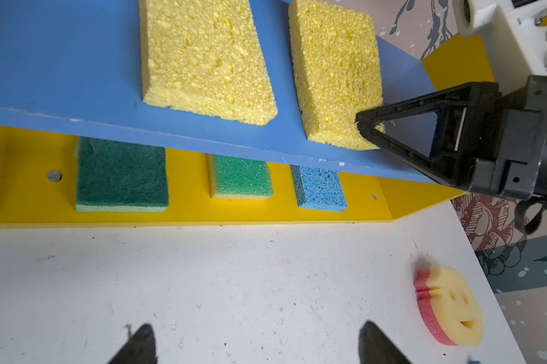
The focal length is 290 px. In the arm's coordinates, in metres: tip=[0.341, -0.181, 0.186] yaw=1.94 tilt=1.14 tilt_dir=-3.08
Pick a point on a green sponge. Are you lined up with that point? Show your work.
Green sponge: at (120, 170)
Where the gripper would land, going straight down: (132, 354)
Error right in the picture ≈ -0.046 m
Error up in the picture ≈ 0.123 m
Picture right, in the arm's axes = (cos(yaw), sin(yaw)) = (cos(1.94), sin(1.94)) = (-0.361, 0.933)
Picture up, in the arm's axes = (-sin(yaw), cos(yaw)) = (-0.933, -0.361)
Move = error right × picture right + error up × picture up = -0.046 × (-0.361, 0.933) + 0.123 × (-0.933, -0.361) = (-0.098, -0.087) m
Target = tip + move = (0.341, -0.181) + (-0.098, -0.087) = (0.243, -0.268) m
Distance to move = √((-0.098)² + (-0.087)²) = 0.131 m
Lined up (within 0.02 m)? 0.131 ≥ 0.02, so no
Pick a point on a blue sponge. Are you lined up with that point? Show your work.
Blue sponge: at (318, 187)
Where the gripper would land, going straight down: (132, 354)
Error right in the picture ≈ 0.185 m
Error up in the picture ≈ 0.179 m
Picture right, in the arm's axes = (cos(yaw), sin(yaw)) = (cos(1.94), sin(1.94)) = (-0.361, 0.933)
Picture up, in the arm's axes = (-sin(yaw), cos(yaw)) = (-0.933, -0.361)
Move = error right × picture right + error up × picture up = 0.185 × (-0.361, 0.933) + 0.179 × (-0.933, -0.361) = (-0.234, 0.108) m
Target = tip + move = (0.341, -0.181) + (-0.234, 0.108) = (0.107, -0.073) m
Distance to move = √((-0.234)² + 0.108²) = 0.258 m
Lined up (within 0.02 m)? 0.258 ≥ 0.02, so no
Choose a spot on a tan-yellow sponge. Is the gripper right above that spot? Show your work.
Tan-yellow sponge: at (205, 75)
Where the gripper would land, going straight down: (132, 354)
Error right in the picture ≈ -0.026 m (measured parallel to the ground, though from here the point appears right of the landing spot)
Error up in the picture ≈ 0.115 m
Picture right, in the arm's axes = (cos(yaw), sin(yaw)) = (cos(1.94), sin(1.94)) = (-0.361, 0.933)
Picture up, in the arm's axes = (-sin(yaw), cos(yaw)) = (-0.933, -0.361)
Move = error right × picture right + error up × picture up = -0.026 × (-0.361, 0.933) + 0.115 × (-0.933, -0.361) = (-0.098, -0.066) m
Target = tip + move = (0.341, -0.181) + (-0.098, -0.066) = (0.243, -0.247) m
Distance to move = √((-0.098)² + (-0.066)²) = 0.118 m
Lined up (within 0.02 m)? 0.118 ≥ 0.02, so no
